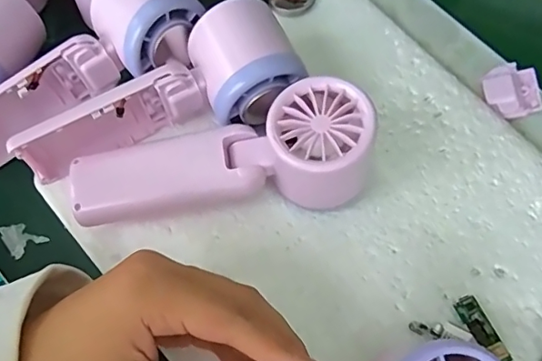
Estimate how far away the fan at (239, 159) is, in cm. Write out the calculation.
Endpoints: (71, 163), (373, 144)
Actual span ≈ 16.4 cm
Span in pixels = √((373 - 71)² + (163 - 144)²) = 303 px
Focal length ≈ 510 px
Distance from the camera = focal length · actual span / span in pixels = 510 · 16.4 / 303 = 27.6 cm
